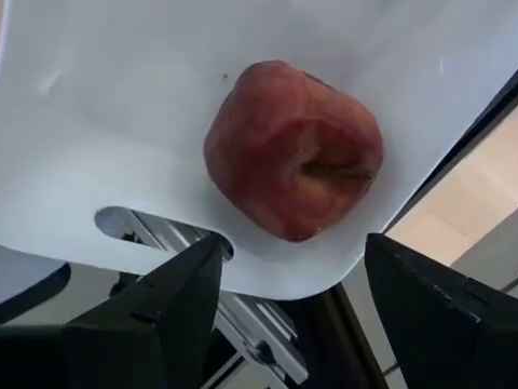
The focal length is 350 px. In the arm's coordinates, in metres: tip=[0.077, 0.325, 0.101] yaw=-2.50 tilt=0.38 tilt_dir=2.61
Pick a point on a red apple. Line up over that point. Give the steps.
Red apple: pixel (294, 148)
Going straight down, the gripper lands at: (289, 202)
Error right in the image ~ 0.002 m
Error up in the image ~ 0.019 m
Image right, in the arm's axes = (cos(yaw), sin(yaw)) = (cos(-2.50), sin(-2.50)) = (-0.801, -0.598)
Image up, in the arm's axes = (-sin(yaw), cos(yaw)) = (0.598, -0.801)
Move = error right * image right + error up * image up = 0.002 * (-0.801, -0.598) + 0.019 * (0.598, -0.801) = (0.010, -0.016) m
New position = tip + move = (0.077, 0.325) + (0.010, -0.016) = (0.087, 0.309) m
Length of the move = sqrt(0.010**2 + (-0.016)**2) = 0.019 m
Lined up before moving (within 0.02 m)? 0.019 < 0.02, so yes
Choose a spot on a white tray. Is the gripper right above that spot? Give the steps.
White tray: pixel (87, 119)
Going straight down, the gripper lands at: (289, 202)
Error right in the image ~ -0.086 m
Error up in the image ~ 0.002 m
Image right, in the arm's axes = (cos(yaw), sin(yaw)) = (cos(-2.50), sin(-2.50)) = (-0.801, -0.598)
Image up, in the arm's axes = (-sin(yaw), cos(yaw)) = (0.598, -0.801)
Move = error right * image right + error up * image up = -0.086 * (-0.801, -0.598) + 0.002 * (0.598, -0.801) = (0.070, 0.050) m
New position = tip + move = (0.077, 0.325) + (0.070, 0.050) = (0.147, 0.375) m
Length of the move = sqrt(0.070**2 + 0.050**2) = 0.086 m
Lined up (within 0.02 m)? 0.086 >= 0.02, so no
